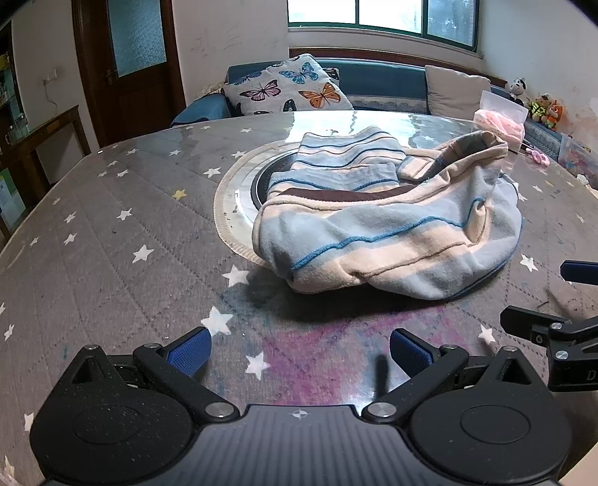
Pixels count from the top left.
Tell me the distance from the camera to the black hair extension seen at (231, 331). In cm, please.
Not in the image
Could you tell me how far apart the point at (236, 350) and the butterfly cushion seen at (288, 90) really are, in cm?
153.1 centimetres
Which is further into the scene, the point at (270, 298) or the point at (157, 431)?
The point at (270, 298)
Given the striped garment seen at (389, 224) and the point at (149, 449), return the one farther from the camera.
The striped garment seen at (389, 224)
